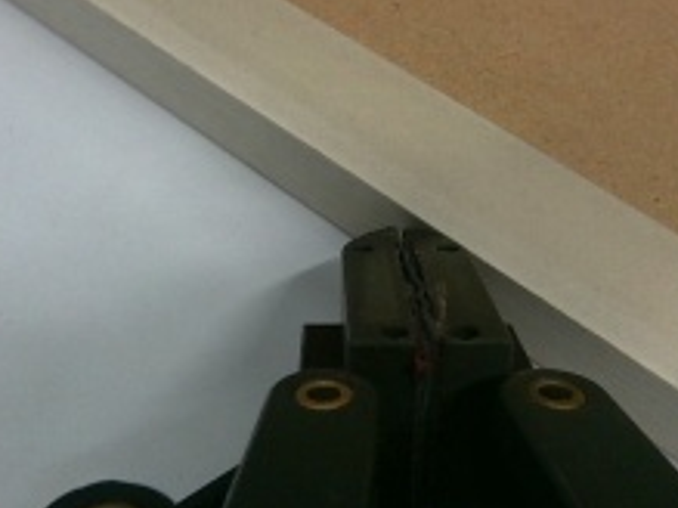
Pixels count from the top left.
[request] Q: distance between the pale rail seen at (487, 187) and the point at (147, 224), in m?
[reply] 0.075 meters.
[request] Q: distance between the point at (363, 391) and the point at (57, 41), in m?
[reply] 0.145 meters.
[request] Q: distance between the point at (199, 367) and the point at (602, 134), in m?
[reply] 0.113 meters.
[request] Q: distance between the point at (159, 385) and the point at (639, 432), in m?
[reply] 0.095 meters.
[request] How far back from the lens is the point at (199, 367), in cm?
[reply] 13.6 centimeters.
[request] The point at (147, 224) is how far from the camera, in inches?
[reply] 6.0 inches.
